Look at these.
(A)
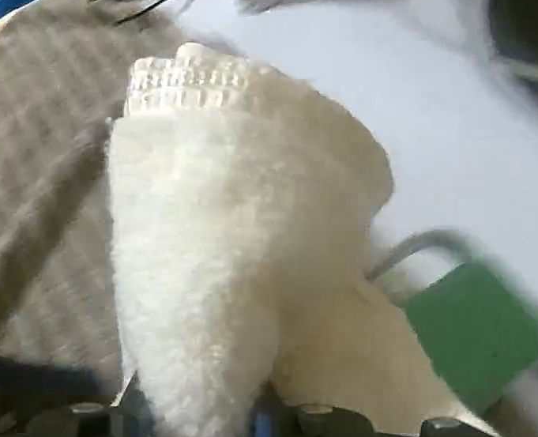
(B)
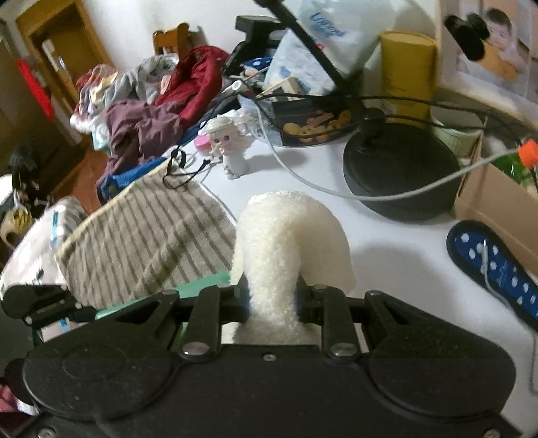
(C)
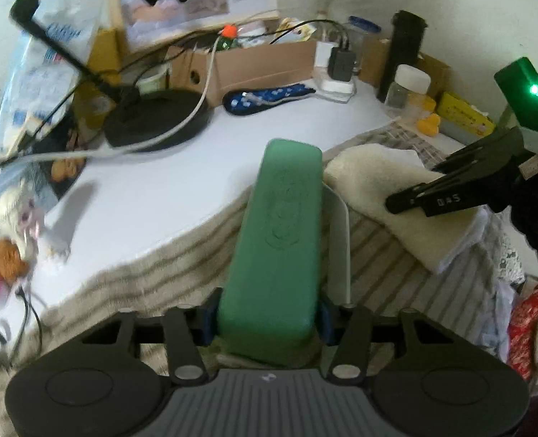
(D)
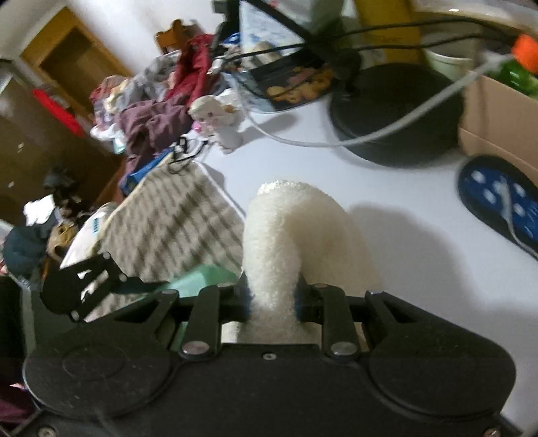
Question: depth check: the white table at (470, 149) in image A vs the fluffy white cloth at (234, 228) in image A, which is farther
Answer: the white table

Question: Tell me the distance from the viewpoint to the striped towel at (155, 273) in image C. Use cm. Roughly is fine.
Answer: 21 centimetres

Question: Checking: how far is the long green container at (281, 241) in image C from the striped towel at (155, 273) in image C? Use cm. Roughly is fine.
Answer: 13 centimetres

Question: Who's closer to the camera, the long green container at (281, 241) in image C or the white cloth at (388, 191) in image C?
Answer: the long green container

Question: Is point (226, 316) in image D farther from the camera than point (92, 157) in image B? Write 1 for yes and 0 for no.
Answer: 0

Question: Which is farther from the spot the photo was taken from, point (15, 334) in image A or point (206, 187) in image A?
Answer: point (15, 334) in image A

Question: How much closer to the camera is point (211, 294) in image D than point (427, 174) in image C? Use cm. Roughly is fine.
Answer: 13 centimetres

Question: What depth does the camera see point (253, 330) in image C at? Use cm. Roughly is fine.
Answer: 11 centimetres

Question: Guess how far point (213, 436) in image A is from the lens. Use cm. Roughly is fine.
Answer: 10 centimetres

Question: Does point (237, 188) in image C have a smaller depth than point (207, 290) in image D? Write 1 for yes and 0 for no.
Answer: 0

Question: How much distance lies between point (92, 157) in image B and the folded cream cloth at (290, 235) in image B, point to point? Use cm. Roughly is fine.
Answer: 315 centimetres

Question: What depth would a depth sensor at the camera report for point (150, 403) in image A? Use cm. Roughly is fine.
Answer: 10 centimetres

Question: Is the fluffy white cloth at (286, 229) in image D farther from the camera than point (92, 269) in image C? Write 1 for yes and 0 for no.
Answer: 0

